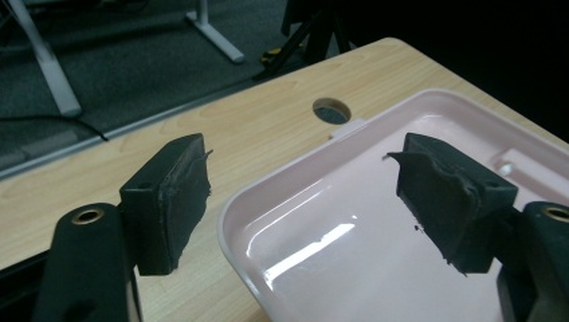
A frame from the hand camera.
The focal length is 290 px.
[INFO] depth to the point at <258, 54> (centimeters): 156.5
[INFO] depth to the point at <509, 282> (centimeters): 6.8
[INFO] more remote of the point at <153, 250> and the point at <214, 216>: point at <214, 216>
